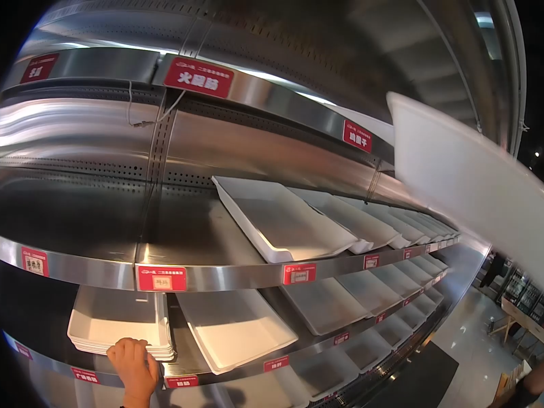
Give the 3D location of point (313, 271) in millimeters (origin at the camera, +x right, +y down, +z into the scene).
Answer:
(83, 139, 413)

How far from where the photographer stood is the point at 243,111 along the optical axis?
660 millimetres

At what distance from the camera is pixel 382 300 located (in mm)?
786

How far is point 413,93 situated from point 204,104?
1142 mm

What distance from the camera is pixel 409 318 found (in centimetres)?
115.6

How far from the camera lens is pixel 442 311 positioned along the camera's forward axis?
4.025 ft

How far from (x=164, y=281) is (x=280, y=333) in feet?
1.321

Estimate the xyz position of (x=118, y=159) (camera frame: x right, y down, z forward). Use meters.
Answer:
(-0.496, -0.143, 0.526)

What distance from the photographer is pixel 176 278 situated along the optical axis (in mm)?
286

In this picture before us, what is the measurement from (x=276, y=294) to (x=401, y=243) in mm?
512

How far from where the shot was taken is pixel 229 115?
2.112ft

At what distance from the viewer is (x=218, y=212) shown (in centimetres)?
58.4

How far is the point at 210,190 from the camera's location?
70.6 centimetres

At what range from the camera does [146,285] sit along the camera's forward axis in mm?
260

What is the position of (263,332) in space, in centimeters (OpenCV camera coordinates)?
(-3.4, 37.1, 52.4)
